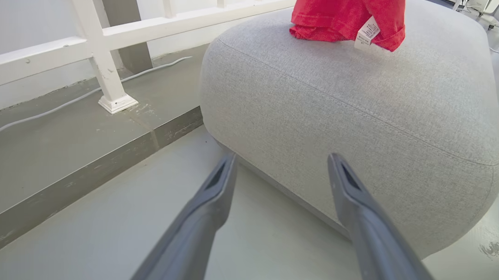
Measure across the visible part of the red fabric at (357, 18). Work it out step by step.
True size ≈ 16.3 cm
Endpoints: (292, 17), (403, 20)
Size in the image = √((403 - 292)² + (20 - 17)²) = 111 px
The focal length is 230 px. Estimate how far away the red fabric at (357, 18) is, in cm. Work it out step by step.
Distance from the camera = focal length · true size / size in the image = 230 · 16.3 / 111 = 33.8 cm
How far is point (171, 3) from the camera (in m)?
0.58
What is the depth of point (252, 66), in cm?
38.1
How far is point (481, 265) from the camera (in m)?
0.51
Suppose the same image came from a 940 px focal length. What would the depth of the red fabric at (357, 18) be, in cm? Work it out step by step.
Distance from the camera = focal length · true size / size in the image = 940 · 16.3 / 111 = 138.0 cm
